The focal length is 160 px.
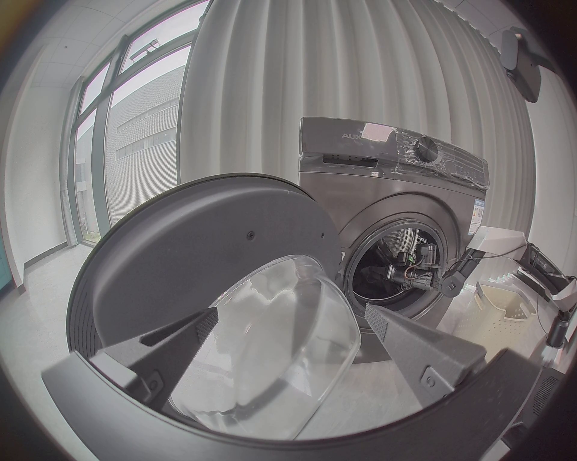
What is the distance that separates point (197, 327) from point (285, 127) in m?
0.810

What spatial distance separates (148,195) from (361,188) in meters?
1.528

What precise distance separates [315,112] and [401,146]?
0.536 metres

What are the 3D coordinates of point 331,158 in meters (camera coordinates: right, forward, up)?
(0.092, 0.304, 0.150)

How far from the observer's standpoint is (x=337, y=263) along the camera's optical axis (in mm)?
304

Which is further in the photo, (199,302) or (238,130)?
(238,130)

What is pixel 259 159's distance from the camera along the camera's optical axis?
0.684m

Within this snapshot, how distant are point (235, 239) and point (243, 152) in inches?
29.55

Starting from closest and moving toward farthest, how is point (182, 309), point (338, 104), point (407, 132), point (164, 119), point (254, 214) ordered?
1. point (182, 309)
2. point (254, 214)
3. point (407, 132)
4. point (338, 104)
5. point (164, 119)

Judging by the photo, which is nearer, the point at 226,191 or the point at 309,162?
the point at 226,191

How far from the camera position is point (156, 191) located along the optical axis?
3.356 feet

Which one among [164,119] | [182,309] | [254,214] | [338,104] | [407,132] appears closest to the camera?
[182,309]

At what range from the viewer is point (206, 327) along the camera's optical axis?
0.269 ft

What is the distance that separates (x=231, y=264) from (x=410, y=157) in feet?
1.305

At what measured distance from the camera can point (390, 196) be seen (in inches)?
12.26

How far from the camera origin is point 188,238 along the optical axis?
88 mm

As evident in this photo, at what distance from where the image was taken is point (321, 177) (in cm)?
32.0

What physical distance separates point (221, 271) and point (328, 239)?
176 mm

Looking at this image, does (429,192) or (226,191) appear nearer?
(226,191)

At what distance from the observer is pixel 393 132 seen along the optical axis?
0.881 feet

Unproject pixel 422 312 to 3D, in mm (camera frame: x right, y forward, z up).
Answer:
(462, 394, -284)

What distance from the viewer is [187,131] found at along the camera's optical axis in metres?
0.658

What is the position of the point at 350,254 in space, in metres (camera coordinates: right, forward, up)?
(0.156, 0.370, -0.059)
